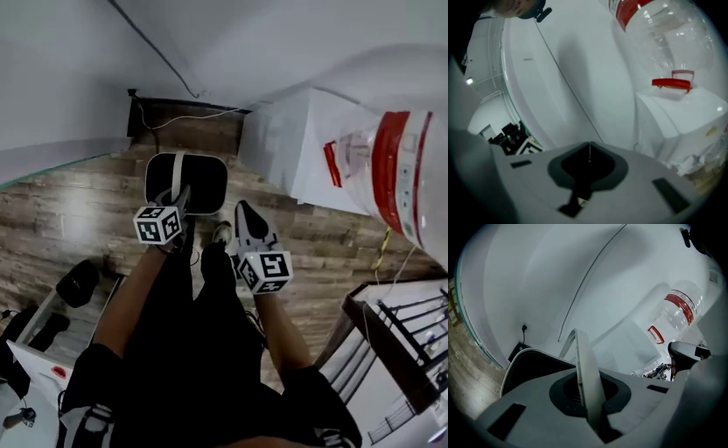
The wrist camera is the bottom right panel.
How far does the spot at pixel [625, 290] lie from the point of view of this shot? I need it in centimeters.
27.1
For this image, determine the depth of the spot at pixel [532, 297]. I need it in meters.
0.260
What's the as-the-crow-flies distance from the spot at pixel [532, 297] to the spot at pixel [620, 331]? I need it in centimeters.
53.3
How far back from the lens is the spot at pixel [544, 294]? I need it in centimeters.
26.2
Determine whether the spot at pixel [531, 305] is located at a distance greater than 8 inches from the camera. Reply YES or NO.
YES.
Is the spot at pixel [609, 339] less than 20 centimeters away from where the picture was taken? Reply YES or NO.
NO.
